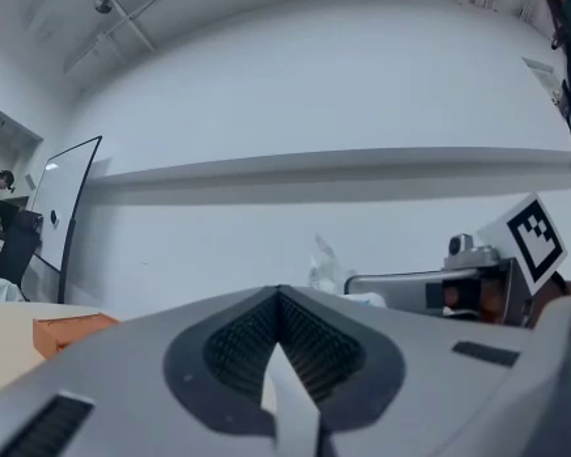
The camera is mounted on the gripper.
In this image, the depth of the spot at pixel (239,186) is roughly 0.945m.
In this image, the depth of the spot at pixel (195,36) is roughly 1.185m.
In this image, the depth of the spot at pixel (204,263) is roughly 0.908m.
In this image, the depth of the spot at pixel (172,155) is roughly 0.882m.
In this image, the depth of the spot at pixel (204,240) is roughly 0.931m.
